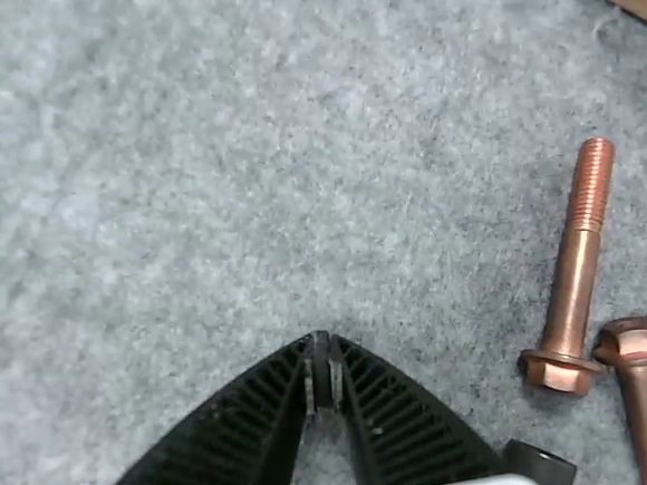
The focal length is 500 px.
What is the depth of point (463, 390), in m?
0.13
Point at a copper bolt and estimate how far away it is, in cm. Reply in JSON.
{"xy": [556, 367], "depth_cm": 12.8}
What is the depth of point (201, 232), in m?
0.12
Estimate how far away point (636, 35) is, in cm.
15.0
